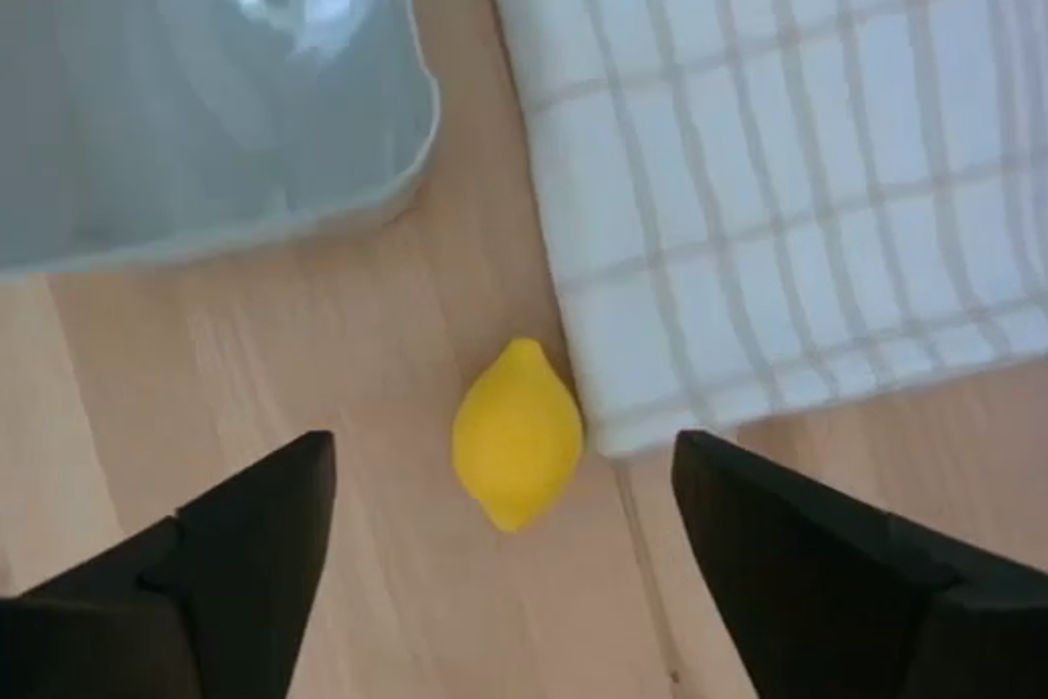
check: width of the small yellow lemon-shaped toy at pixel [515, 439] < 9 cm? yes
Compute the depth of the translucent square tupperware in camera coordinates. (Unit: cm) about 23.6 cm
